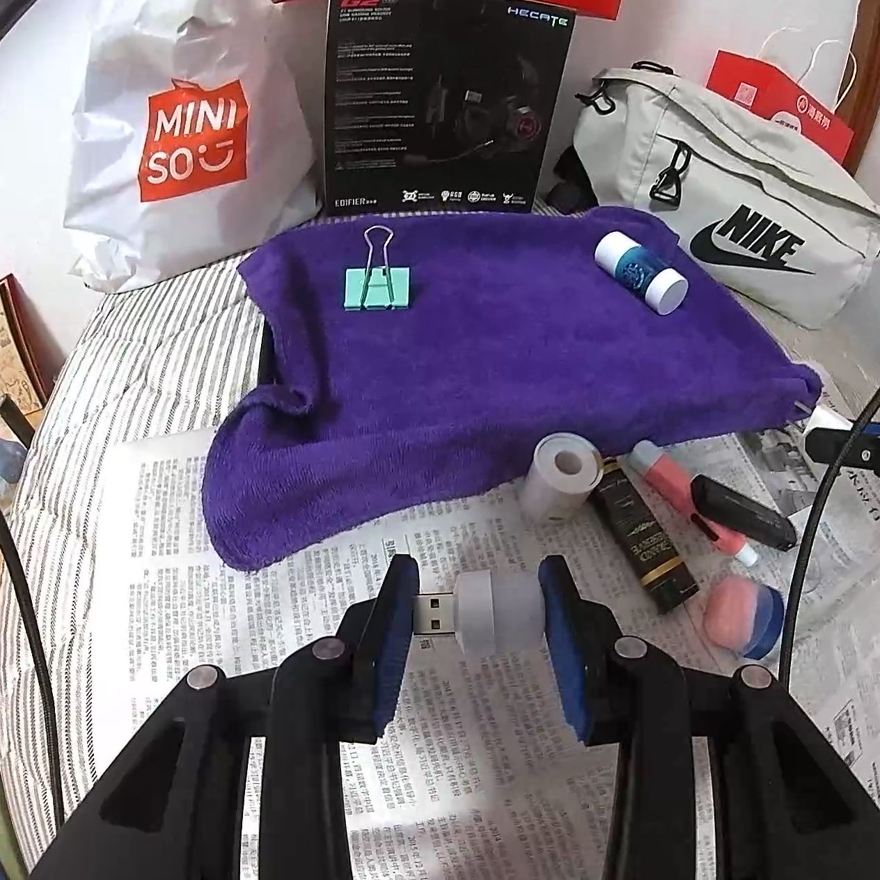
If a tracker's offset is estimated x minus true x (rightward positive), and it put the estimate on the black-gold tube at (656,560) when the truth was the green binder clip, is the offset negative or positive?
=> Positive
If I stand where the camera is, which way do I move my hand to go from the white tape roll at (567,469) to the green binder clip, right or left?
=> Left
